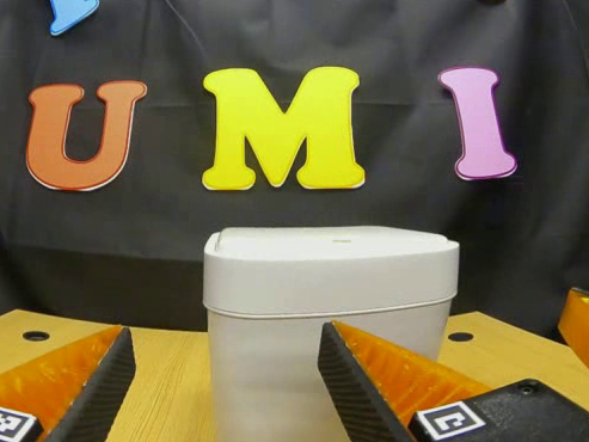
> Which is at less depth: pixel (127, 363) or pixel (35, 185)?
pixel (127, 363)
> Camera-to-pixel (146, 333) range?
705 millimetres
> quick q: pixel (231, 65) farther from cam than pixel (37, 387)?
yes
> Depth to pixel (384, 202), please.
792 millimetres
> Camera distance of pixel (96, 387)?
98 millimetres
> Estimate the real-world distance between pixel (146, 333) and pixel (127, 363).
649 millimetres
